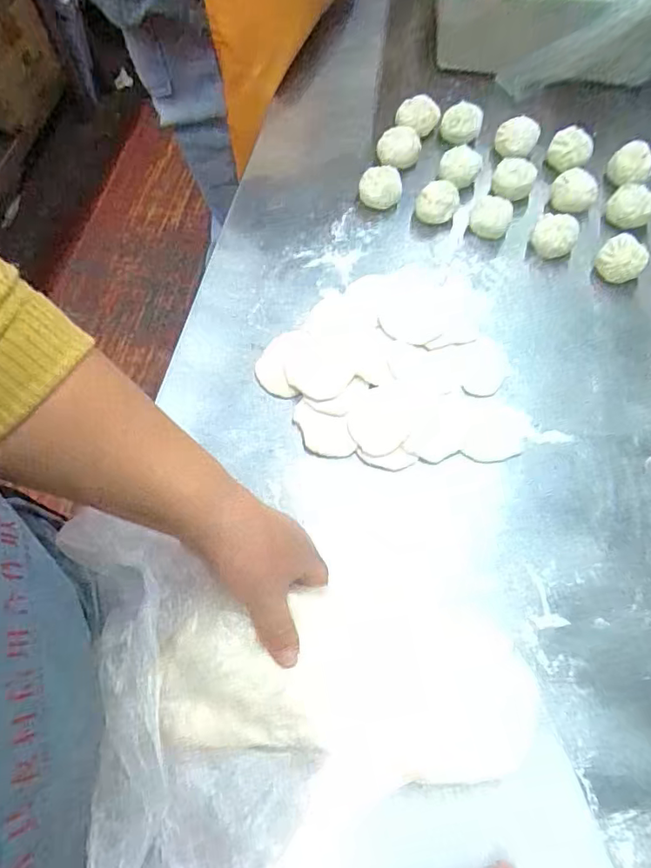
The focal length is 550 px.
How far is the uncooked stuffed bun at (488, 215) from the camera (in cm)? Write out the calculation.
Edges: (490, 195), (490, 240)
Real size ≈ 4.3 cm
Size in the image = 240 − 195 = 45 px
Distance = focal length × real size ÷ size in the image = 550 × 4.3 ÷ 45 = 52.6 cm
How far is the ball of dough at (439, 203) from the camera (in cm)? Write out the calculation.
Edges: (437, 180), (437, 226)
Real size ≈ 4.4 cm
Size in the image = 226 − 180 = 46 px
Distance = focal length × real size ÷ size in the image = 550 × 4.4 ÷ 46 = 52.6 cm
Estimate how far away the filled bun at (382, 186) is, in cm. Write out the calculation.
Edges: (380, 165), (380, 212)
Real size ≈ 4.5 cm
Size in the image = 212 − 165 = 47 px
Distance = focal length × real size ÷ size in the image = 550 × 4.5 ÷ 47 = 52.7 cm
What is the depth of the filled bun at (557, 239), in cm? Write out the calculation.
Edges: (530, 236), (578, 236)
Real size ≈ 4.5 cm
Size in the image = 578 − 530 = 48 px
Distance = focal length × real size ÷ size in the image = 550 × 4.5 ÷ 48 = 51.6 cm
